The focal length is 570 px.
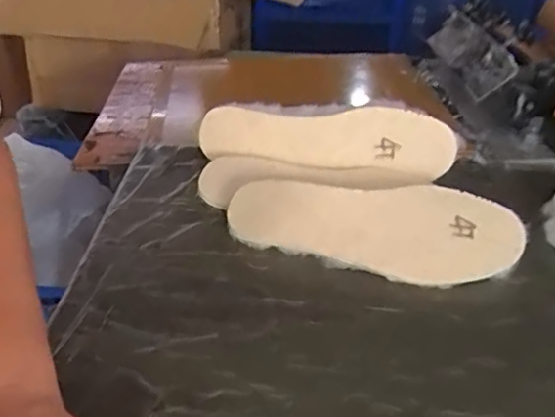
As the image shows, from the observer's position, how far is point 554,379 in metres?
0.422

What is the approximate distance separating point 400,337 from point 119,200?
0.306 metres

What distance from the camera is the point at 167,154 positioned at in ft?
2.075

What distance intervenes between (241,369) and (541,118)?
0.498 meters

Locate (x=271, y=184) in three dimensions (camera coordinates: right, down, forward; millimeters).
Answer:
(-6, -23, 539)

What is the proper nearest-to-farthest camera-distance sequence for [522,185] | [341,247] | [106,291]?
[106,291] → [341,247] → [522,185]

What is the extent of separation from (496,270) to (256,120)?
0.892 ft

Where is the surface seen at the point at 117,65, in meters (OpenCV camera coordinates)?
(-0.326, -0.292, 1.148)

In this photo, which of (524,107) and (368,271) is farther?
(524,107)

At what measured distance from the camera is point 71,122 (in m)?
1.234

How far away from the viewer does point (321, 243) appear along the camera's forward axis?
1.666 feet

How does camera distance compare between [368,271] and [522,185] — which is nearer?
[368,271]

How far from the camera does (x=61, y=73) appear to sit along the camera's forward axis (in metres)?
1.215

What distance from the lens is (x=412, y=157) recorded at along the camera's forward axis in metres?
0.563

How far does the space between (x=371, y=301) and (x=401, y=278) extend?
3.6 cm

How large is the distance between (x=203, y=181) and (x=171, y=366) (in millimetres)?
235

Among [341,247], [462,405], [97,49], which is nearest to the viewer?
[462,405]

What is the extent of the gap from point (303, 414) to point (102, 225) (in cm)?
27.0

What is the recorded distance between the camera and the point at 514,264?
50.0 cm

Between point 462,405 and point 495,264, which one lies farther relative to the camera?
point 495,264

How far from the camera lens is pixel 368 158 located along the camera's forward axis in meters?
0.581

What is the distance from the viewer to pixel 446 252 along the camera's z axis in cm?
49.5

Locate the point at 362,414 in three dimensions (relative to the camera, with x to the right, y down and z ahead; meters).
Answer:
(0.058, 0.140, 0.386)
